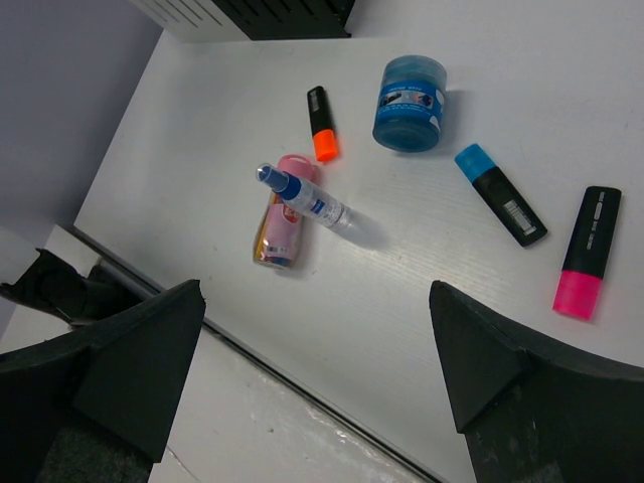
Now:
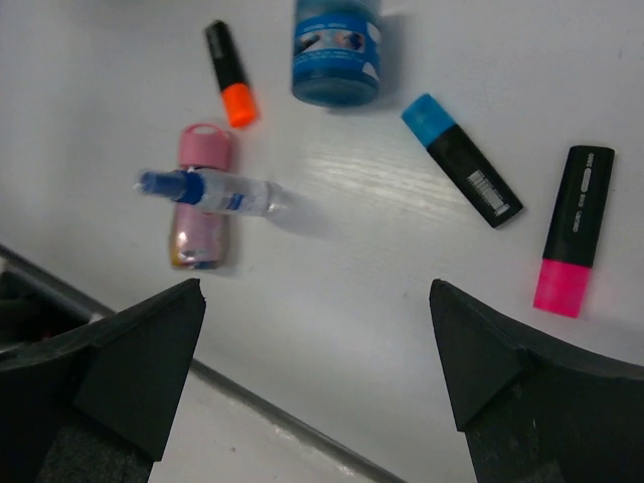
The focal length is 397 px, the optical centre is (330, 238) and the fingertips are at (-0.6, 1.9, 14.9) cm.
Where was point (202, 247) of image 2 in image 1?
[283, 245]
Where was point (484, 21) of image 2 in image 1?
[524, 98]
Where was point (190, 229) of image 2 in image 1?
[275, 230]
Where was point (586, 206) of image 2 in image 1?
[597, 230]
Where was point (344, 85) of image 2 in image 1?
[414, 130]
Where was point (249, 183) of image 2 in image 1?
[329, 197]
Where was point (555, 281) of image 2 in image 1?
[572, 288]
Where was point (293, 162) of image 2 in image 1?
[363, 190]
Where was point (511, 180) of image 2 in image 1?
[539, 211]
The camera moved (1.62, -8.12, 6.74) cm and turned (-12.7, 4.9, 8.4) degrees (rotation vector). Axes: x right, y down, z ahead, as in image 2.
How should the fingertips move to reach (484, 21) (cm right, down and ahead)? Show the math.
Same point in image 1: (524, 98)
Lens distortion: small
Corrected for the turn = (524, 98) rotated by (12.7, -4.9, -8.4) degrees = (473, -31)
Disparity in y = -31 − 21 = -52 px
Pixels from centre = -31 − 238 = -269 px
Depth = (focal length × move down − pixels from centre × move ahead) ÷ disparity = (397 × (-8.12) − (-269) × 6.74) ÷ (-52) = (-3223.64 − (-1813.06)) ÷ (-52) = -1410.58 ÷ (-52) = 27.1 cm
Right of the camera ≈ 10.7 cm
Down from the camera ≈ -15.1 cm
Offset = (right, down, depth) − fingertips = (10.7, -15.1, 27.1) − (-0.6, 1.9, 14.9) = (11.3, -17.0, 12.2) cm
Is that point where the fingertips would close? no
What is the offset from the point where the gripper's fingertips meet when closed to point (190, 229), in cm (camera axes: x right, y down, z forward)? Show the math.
Same point in image 1: (275, 230)
Lens distortion: small
Corrected for the turn = (275, 230) rotated by (12.7, -4.9, -8.4) degrees = (231, 151)
Disparity in y = 151 − 229 = -78 px
Pixels from centre = 151 − 238 = -87 px
Depth = (focal length × move down − pixels from centre × move ahead) ÷ disparity = (397 × (-8.12) − (-87) × 6.74) ÷ (-78) = (-3223.64 − (-586.38)) ÷ (-78) = -2637.26 ÷ (-78) = 33.8 cm
Right of the camera = (x − centre x) × depth ÷ focal length = (190 − 330) × 33.8 ÷ 397 = -11.9 cm
Down from the camera = (y − centre y) × depth ÷ focal length = (229 − 238) × 33.8 ÷ 397 = -0.8 cm
Offset = (right, down, depth) − fingertips = (-11.9, -0.8, 33.8) − (-0.6, 1.9, 14.9) = (-11.3, -2.7, 18.9) cm
Is that point where the fingertips would close? no
